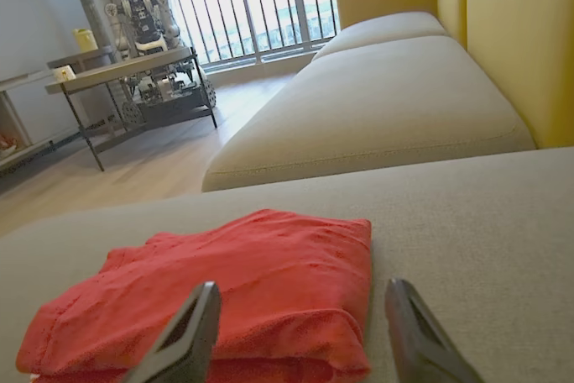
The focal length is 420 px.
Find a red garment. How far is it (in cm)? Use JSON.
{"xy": [286, 260], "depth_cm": 24.5}
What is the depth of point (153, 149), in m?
2.310
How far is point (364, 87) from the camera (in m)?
0.938
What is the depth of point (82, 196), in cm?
187.8
